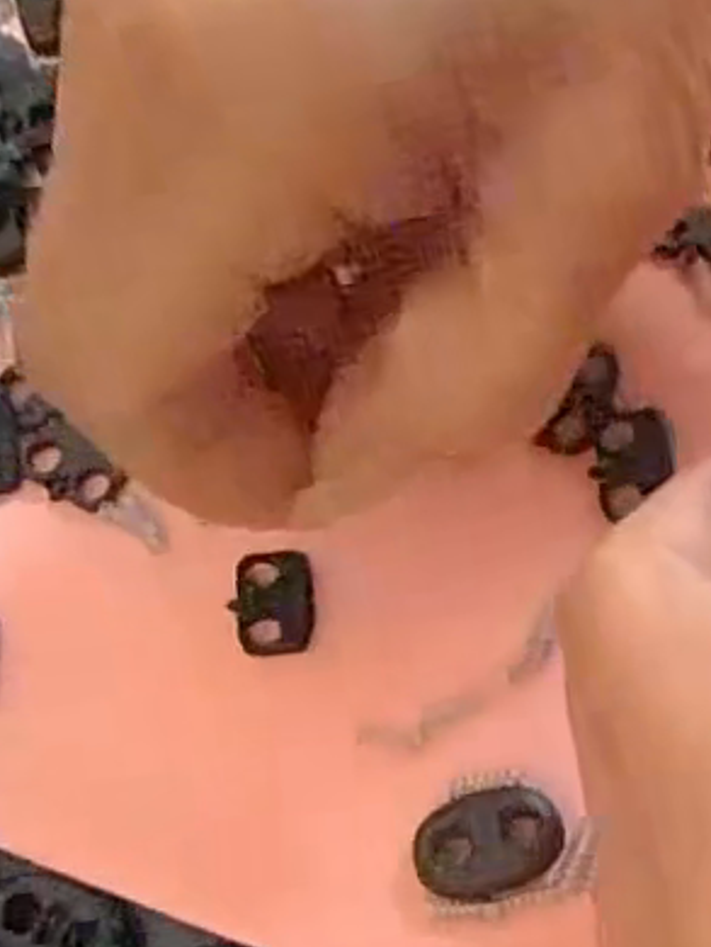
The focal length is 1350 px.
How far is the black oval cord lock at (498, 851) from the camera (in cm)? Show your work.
Edge pixels: (412, 843), (565, 843)
True span ≈ 2.2 cm
Apparent span = 565 - 412 = 153 px
Depth = focal length × true span / apparent span = 1350 × 2.2 / 153 = 19.4 cm
